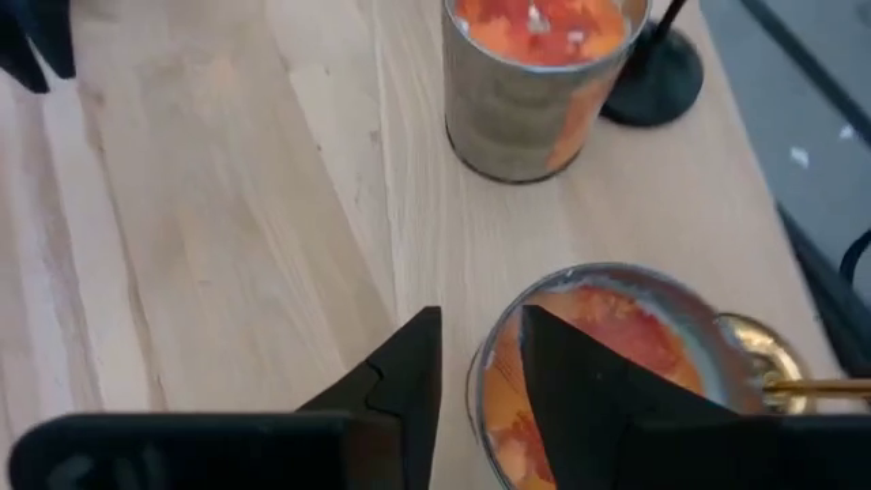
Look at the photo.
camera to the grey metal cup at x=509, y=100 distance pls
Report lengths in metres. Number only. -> 0.166
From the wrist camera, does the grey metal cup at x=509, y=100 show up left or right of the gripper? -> right
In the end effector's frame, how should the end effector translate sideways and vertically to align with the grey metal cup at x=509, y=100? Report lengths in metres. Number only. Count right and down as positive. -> 0.017, -0.049
